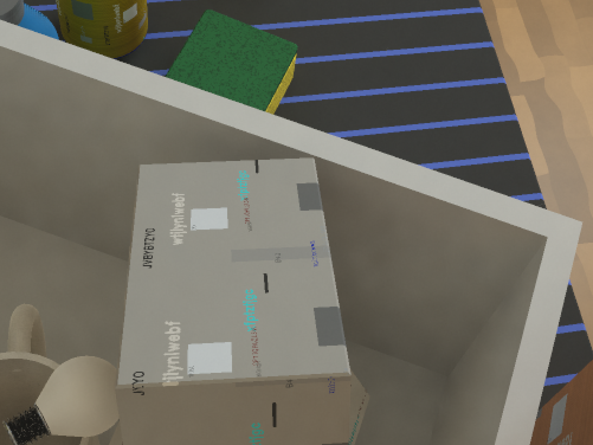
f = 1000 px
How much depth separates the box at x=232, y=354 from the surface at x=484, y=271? 5.3 inches
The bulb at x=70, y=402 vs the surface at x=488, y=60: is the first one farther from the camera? nope
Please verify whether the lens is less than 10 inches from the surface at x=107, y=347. nope
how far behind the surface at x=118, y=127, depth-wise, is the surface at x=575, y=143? 46.1 inches
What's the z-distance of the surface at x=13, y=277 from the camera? 21.2 inches
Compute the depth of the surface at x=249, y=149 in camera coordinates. 16.1 inches
